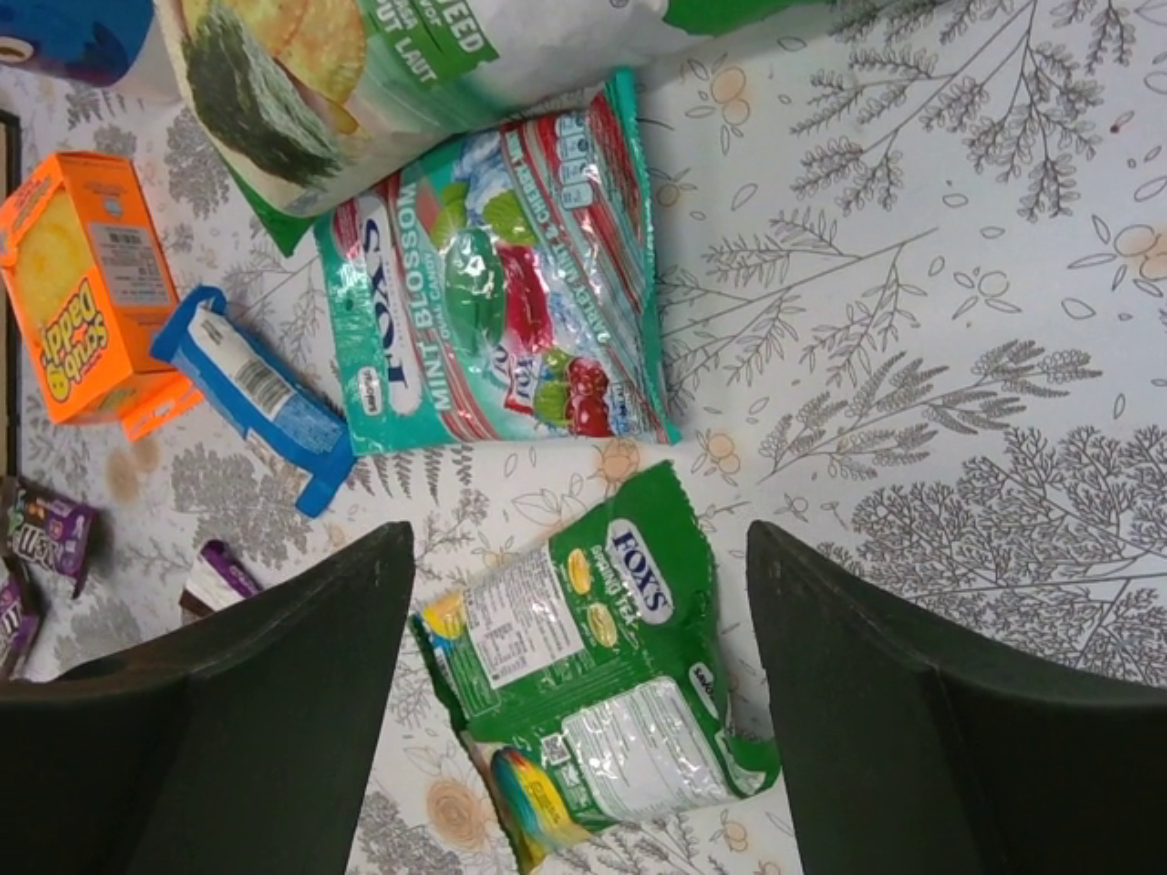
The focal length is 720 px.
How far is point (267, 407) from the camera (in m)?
0.368
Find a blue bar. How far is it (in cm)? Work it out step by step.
Pixel: (256, 392)
Opposite edges: (177, 309), (340, 484)
Size in pixels = sqrt((340 - 177)^2 + (484 - 309)^2) = 239 px
True size ≈ 13.1 cm
Depth = focal length * true size / size in pixels = 720 * 13.1 / 239 = 39.5 cm
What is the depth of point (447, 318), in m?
0.298
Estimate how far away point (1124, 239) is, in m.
0.205
